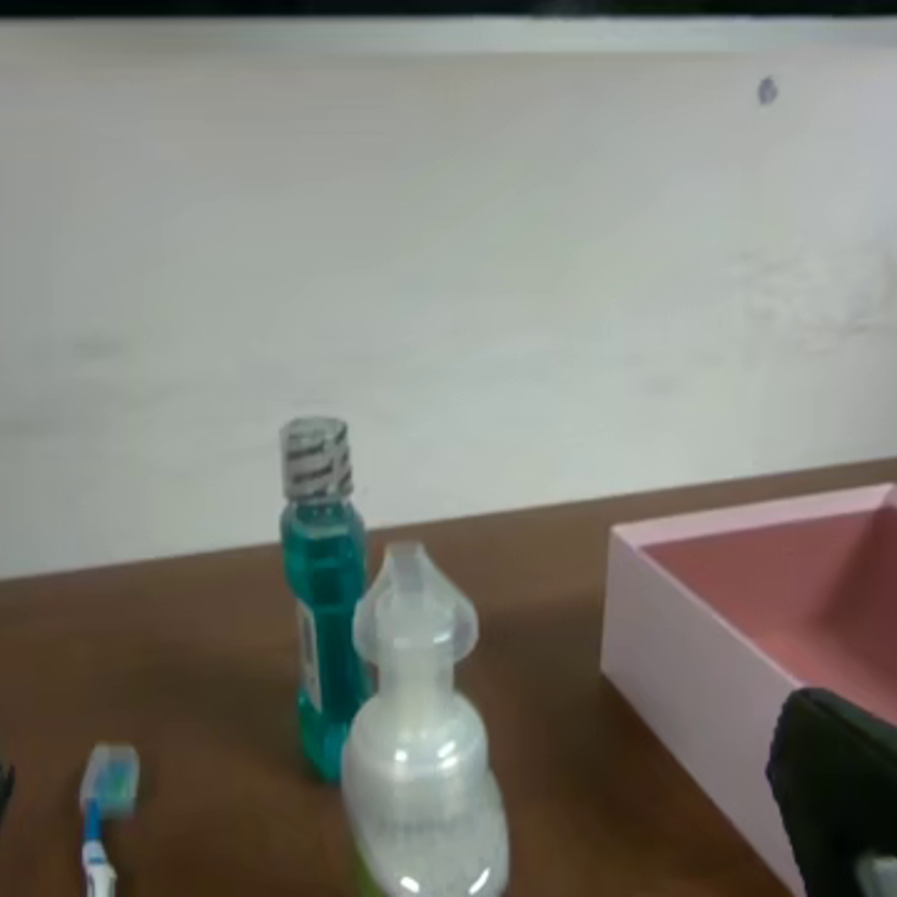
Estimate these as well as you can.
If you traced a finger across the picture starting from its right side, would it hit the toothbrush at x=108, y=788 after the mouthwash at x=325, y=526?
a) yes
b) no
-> a
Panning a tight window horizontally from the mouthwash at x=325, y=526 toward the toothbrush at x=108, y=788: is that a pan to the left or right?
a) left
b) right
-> a
